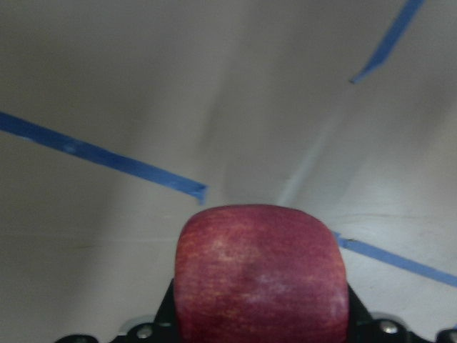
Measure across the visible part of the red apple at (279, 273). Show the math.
Physical size ≈ 6.8 cm
Edge pixels: (175, 273), (345, 273)
Size in the image = 345 - 175 = 170 px
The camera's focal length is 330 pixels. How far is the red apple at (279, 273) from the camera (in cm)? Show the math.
Distance = focal length × physical size / size in the image = 330 × 6.8 / 170 = 13.2 cm
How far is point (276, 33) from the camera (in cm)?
16.6
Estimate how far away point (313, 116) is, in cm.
18.5
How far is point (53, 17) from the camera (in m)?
0.145
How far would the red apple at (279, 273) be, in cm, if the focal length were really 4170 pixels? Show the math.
Distance = focal length × physical size / size in the image = 4170 × 6.8 / 170 = 166.8 cm
